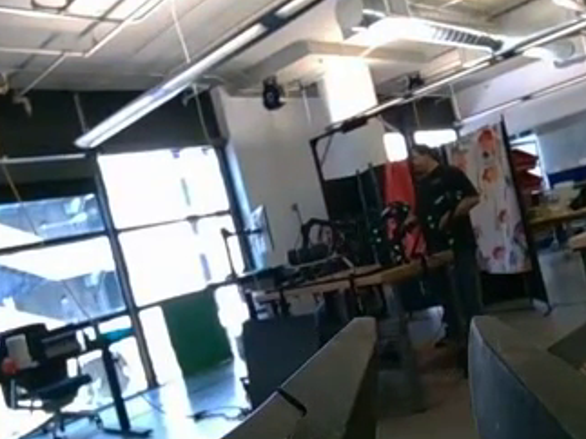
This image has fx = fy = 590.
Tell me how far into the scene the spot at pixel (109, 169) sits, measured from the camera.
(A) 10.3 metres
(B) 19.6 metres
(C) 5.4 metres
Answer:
C
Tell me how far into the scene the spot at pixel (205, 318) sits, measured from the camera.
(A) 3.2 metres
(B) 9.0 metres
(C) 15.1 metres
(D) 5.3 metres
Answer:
D
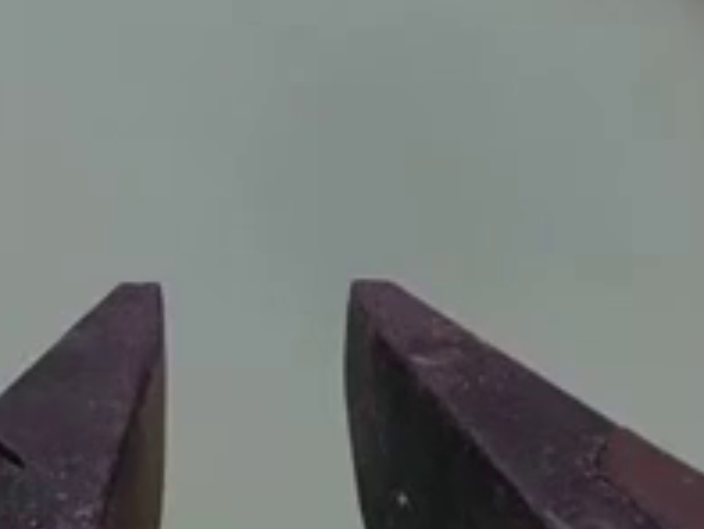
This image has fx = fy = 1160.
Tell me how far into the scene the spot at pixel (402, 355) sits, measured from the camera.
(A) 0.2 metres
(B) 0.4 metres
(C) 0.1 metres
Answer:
C
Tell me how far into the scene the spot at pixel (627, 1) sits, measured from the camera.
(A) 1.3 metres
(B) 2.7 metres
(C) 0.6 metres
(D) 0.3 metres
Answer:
D
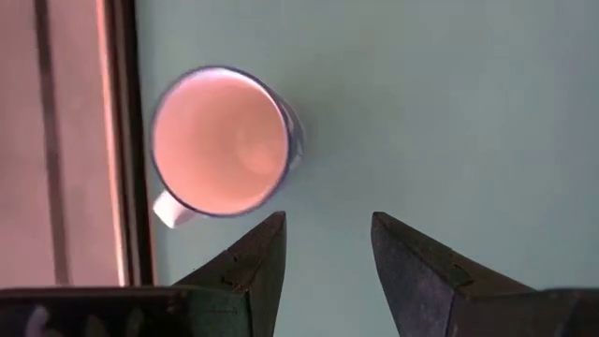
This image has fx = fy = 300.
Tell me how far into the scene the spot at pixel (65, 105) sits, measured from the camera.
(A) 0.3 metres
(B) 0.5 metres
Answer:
A
